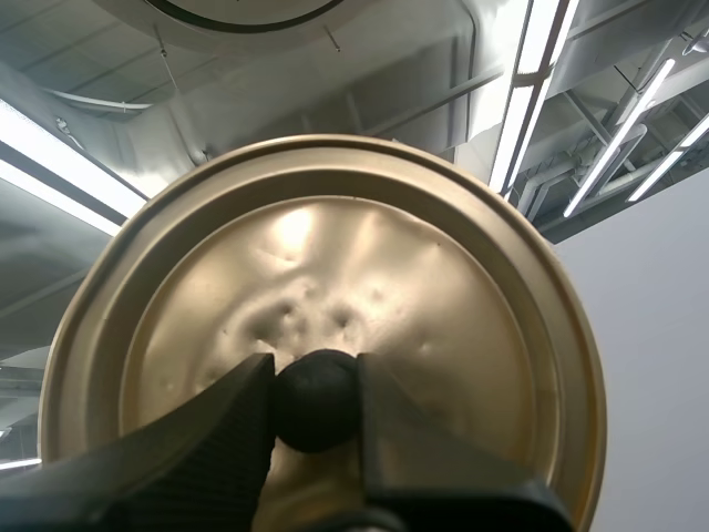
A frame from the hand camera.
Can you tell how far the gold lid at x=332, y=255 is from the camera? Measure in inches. 5.8 inches
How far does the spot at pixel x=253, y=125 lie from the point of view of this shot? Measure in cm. 157.5 centimetres
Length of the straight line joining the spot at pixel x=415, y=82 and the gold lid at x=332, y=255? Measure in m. 1.653 metres
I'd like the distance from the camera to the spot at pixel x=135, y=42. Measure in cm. 119.1 centimetres
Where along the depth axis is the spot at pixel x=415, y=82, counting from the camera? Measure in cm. 163.4 centimetres
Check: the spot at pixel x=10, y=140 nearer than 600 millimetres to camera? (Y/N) N
